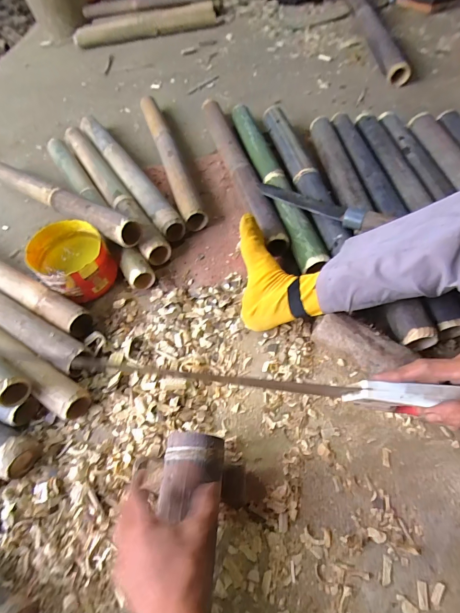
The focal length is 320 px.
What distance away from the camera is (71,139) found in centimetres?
95.1

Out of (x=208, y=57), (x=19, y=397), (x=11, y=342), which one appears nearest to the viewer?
(x=19, y=397)

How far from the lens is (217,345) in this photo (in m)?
0.59

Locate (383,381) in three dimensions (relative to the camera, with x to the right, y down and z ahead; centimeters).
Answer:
(14.5, 7.1, 30.7)

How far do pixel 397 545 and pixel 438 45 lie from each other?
52.01 inches

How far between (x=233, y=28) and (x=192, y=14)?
0.856 ft

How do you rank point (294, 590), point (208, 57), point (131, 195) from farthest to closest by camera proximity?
point (208, 57)
point (131, 195)
point (294, 590)

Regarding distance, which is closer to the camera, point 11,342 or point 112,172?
point 11,342

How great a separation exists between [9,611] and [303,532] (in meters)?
0.36

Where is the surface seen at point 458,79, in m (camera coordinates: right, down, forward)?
(0.637, -0.632, 0.922)

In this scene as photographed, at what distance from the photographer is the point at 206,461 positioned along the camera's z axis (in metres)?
0.40

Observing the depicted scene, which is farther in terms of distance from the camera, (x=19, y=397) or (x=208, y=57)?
(x=208, y=57)

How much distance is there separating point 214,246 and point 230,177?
216mm

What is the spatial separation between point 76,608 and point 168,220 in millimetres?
639

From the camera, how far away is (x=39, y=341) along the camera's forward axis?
22.49 inches

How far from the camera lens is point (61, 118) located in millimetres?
1180

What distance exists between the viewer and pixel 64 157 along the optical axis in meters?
0.87

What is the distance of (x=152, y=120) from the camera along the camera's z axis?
980 millimetres

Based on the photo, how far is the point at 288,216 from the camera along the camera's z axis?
0.67m

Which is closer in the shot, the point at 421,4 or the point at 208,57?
the point at 421,4

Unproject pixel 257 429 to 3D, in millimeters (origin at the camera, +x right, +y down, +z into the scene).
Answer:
(44, 195, 512)

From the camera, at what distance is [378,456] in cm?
47.3

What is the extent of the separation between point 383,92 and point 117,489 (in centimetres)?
119.4
